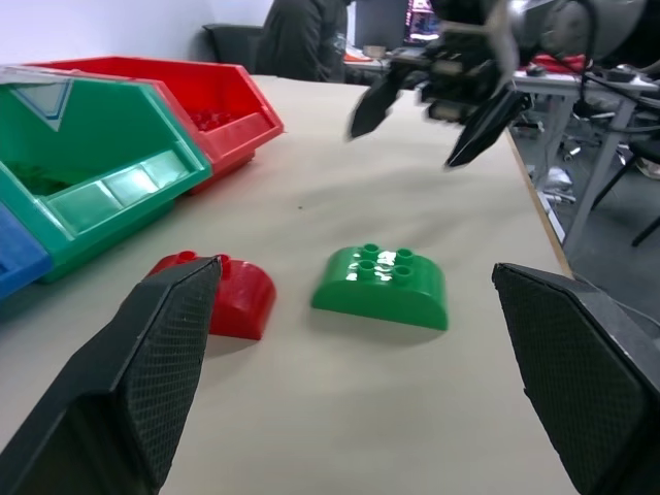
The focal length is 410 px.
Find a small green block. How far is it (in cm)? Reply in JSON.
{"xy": [372, 283], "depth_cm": 18.0}
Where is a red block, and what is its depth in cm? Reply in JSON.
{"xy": [245, 291], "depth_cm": 17.5}
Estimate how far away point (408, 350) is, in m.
0.17
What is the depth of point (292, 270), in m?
0.22
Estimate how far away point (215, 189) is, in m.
0.32
